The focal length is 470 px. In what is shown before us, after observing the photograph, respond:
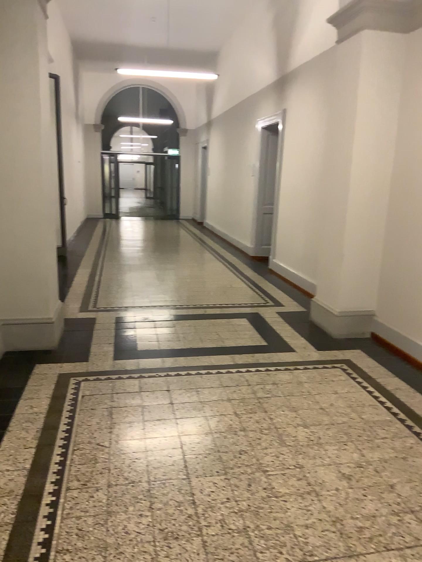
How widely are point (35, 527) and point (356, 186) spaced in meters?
3.71

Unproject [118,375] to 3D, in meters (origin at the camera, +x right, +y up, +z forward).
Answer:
(-0.70, -0.77, 3.55)

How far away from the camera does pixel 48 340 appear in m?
4.06

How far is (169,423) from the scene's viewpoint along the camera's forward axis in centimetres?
288

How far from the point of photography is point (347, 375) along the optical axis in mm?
3646

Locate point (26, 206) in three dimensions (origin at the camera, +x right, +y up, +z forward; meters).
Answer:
(-1.50, 0.56, 3.81)

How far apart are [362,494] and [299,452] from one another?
0.42 meters

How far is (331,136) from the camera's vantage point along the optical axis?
458cm

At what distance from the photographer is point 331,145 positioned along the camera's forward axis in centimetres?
459

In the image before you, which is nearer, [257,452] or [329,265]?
[257,452]

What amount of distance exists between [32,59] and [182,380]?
2721mm

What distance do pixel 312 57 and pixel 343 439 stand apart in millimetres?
3863

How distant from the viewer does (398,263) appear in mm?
4227

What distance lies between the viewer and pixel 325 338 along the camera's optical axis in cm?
450

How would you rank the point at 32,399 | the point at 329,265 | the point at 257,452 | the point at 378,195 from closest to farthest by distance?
the point at 257,452 < the point at 32,399 < the point at 378,195 < the point at 329,265

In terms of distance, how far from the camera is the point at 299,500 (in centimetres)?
223

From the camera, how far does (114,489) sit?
7.43 feet

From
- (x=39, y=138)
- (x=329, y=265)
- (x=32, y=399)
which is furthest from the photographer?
(x=329, y=265)

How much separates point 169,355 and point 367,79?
301 centimetres

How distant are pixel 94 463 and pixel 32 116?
2677mm

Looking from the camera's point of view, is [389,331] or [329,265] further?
[329,265]

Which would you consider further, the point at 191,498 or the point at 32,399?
the point at 32,399

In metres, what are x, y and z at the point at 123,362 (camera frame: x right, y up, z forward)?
(-0.71, -0.71, 3.80)
